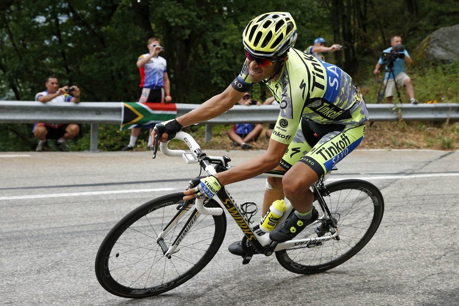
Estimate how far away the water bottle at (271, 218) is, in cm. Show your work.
Edges: (283, 200), (263, 231)
Physical size ≈ 28.1 cm
Size in pixels = √((283 − 263)² + (231 − 200)²) = 37 px
Focal length ≈ 520 px
Distance from the camera = focal length × physical size / size in pixels = 520 × 28.1 / 37 = 394.9 cm
